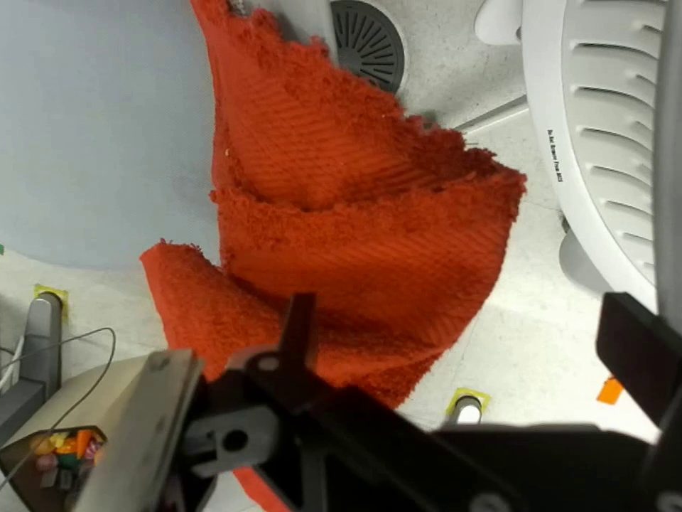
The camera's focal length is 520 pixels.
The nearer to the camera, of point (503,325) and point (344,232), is point (344,232).
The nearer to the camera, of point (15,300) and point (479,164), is point (479,164).
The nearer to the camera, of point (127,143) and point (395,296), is point (395,296).
